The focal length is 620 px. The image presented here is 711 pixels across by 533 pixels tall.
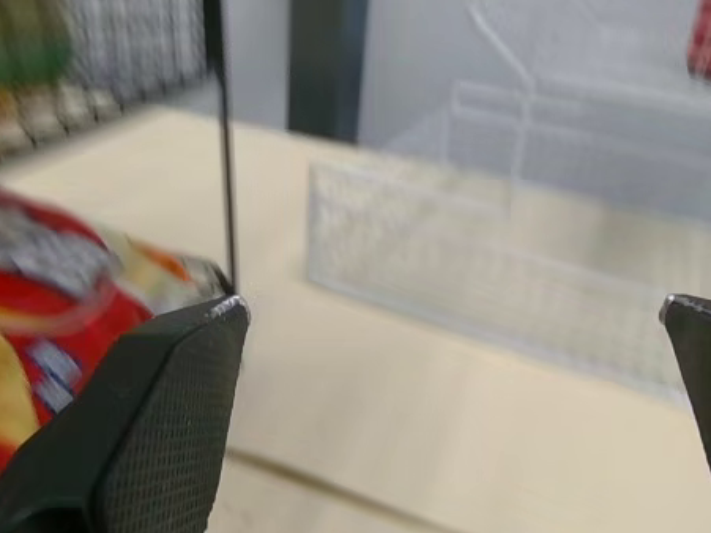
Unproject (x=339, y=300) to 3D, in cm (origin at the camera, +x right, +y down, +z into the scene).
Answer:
(-0.9, 2.1, 39.2)

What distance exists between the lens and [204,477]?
0.268 feet

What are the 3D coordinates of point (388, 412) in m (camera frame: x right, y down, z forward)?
(0.017, 0.073, 0.312)

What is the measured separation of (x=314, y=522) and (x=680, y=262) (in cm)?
34.5

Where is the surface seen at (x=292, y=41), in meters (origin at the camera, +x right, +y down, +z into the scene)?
(-0.074, -0.267, 0.738)

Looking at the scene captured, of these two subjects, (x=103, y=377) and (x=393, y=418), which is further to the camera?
(x=393, y=418)

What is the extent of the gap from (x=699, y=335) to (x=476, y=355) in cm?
26.9

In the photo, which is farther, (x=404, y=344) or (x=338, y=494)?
(x=404, y=344)

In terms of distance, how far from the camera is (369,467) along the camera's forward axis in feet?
0.92

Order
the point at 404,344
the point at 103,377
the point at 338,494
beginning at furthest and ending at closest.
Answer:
the point at 404,344, the point at 338,494, the point at 103,377

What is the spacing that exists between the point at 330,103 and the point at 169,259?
499 mm

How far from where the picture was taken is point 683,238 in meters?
0.48

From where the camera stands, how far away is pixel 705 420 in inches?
3.38

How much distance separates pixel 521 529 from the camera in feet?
0.84

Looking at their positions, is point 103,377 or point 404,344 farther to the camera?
point 404,344

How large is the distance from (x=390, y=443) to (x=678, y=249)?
311 millimetres

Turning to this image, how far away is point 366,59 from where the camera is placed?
72.6 centimetres

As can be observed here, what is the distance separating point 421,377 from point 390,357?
24mm

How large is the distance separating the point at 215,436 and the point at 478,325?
302 millimetres

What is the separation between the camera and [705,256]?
0.46 meters

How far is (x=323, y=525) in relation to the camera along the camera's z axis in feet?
0.84

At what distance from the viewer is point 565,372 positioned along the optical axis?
339 mm

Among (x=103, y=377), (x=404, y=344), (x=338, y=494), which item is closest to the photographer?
(x=103, y=377)
